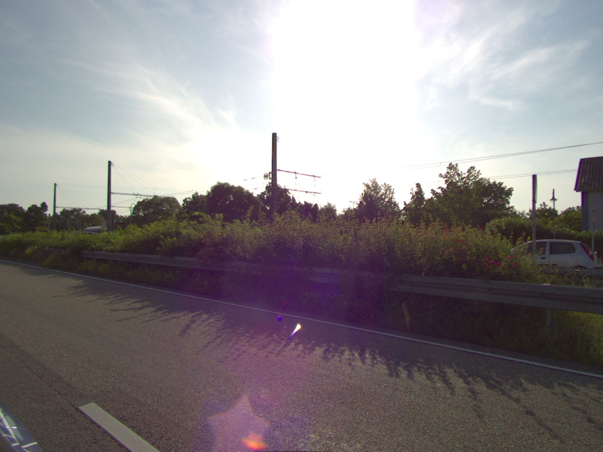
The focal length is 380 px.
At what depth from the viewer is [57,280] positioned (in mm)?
11901

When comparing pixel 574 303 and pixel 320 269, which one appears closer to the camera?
pixel 574 303

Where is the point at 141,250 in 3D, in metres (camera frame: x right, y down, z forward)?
(-5.17, 0.77, 12.12)

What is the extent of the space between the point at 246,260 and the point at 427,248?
13.1ft

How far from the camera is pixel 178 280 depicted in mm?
9955

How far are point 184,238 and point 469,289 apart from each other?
8220 millimetres

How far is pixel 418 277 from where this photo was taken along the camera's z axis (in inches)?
238

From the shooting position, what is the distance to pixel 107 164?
164 ft

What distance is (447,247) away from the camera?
6.17 meters

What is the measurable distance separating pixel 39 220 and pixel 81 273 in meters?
66.8

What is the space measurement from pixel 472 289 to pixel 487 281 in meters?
0.28

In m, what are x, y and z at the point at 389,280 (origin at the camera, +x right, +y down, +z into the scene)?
(1.46, 0.87, 6.25)

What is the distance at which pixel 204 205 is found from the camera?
202 ft

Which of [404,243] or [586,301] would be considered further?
[404,243]

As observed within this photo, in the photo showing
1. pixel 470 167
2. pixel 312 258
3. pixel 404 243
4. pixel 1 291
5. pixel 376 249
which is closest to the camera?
pixel 404 243

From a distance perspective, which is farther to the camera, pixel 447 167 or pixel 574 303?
pixel 447 167

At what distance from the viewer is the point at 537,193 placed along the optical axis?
769 centimetres

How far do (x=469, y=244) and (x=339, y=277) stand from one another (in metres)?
2.34

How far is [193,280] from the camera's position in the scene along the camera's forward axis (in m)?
10.2

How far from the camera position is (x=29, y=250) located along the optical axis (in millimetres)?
18661

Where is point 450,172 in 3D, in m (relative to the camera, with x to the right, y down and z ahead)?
(20.55, -7.17, 52.12)

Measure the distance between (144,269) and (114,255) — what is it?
2.18 metres

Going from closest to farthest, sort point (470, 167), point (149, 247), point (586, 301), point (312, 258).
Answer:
point (586, 301)
point (312, 258)
point (149, 247)
point (470, 167)
